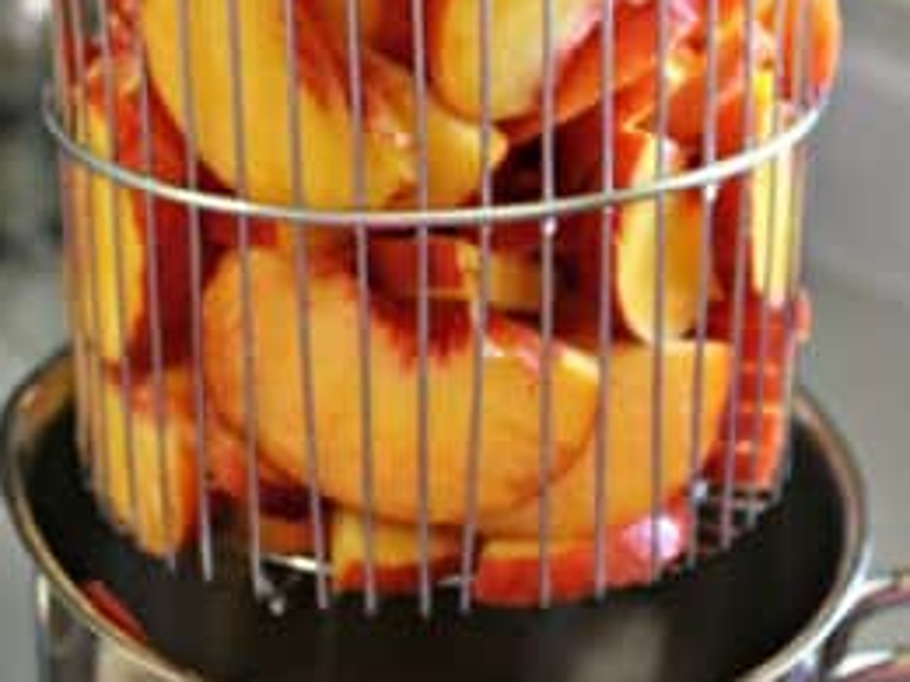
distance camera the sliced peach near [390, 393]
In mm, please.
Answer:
675 millimeters
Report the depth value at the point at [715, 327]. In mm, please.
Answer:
705 millimeters
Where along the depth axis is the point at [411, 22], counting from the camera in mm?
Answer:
659 millimeters
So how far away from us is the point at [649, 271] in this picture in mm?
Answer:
684 millimeters
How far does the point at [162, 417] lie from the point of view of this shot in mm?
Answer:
698 millimeters
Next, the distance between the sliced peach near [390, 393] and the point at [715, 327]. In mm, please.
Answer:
68 millimeters
